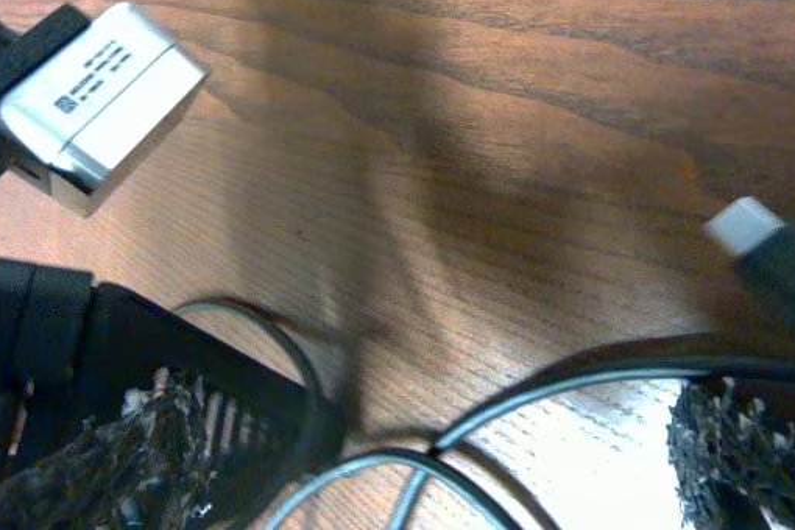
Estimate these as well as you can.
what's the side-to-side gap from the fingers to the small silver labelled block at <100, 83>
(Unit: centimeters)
From here, 7.5 cm left.
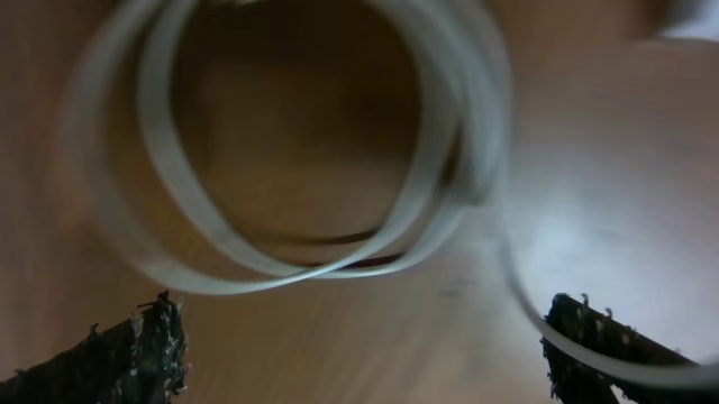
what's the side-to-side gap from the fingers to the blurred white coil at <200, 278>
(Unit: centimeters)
From here, 6.6 cm left.
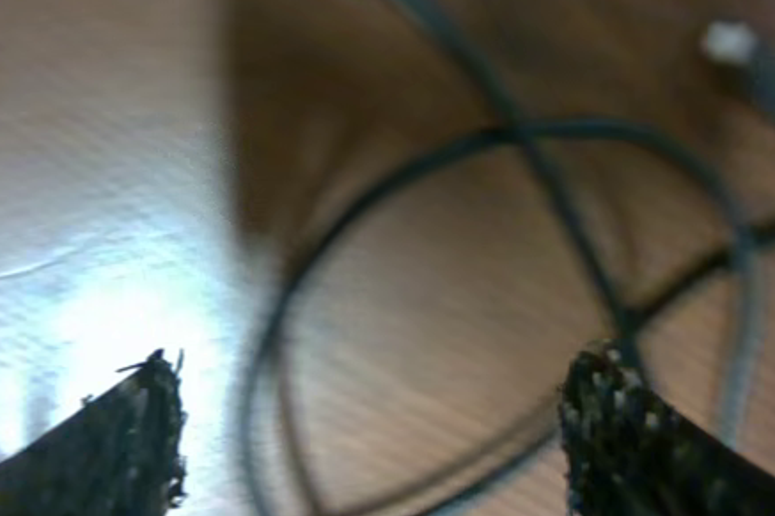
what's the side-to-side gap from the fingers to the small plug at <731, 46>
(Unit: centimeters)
From here, 8.7 cm right.
